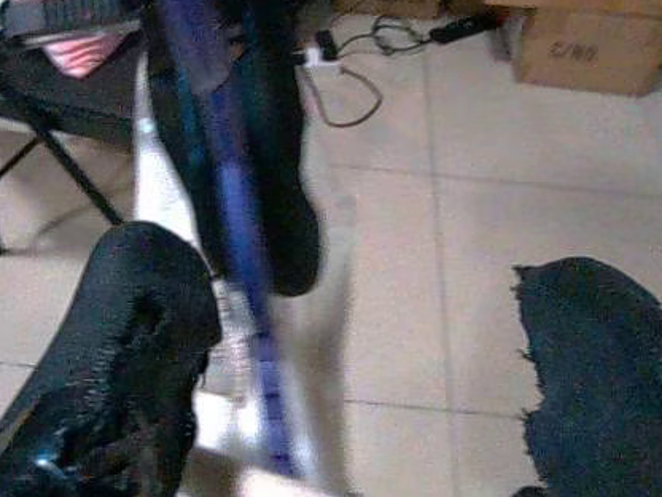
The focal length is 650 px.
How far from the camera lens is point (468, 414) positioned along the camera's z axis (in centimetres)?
99.3

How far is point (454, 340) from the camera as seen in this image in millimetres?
1061

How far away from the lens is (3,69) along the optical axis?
3.048 ft

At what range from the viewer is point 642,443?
0.223ft

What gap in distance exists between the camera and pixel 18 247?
45.19 inches

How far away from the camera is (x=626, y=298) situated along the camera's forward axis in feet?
0.268

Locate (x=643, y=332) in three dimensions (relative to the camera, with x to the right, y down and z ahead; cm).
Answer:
(3.6, 1.0, 7.4)

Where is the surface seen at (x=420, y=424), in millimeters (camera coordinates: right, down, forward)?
(137, 267, 987)

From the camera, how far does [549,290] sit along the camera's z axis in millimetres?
95

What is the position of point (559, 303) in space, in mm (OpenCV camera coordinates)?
(32, 8, 91)

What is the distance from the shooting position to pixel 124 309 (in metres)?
0.073

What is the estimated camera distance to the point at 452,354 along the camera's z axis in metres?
1.047

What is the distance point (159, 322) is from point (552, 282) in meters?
0.057
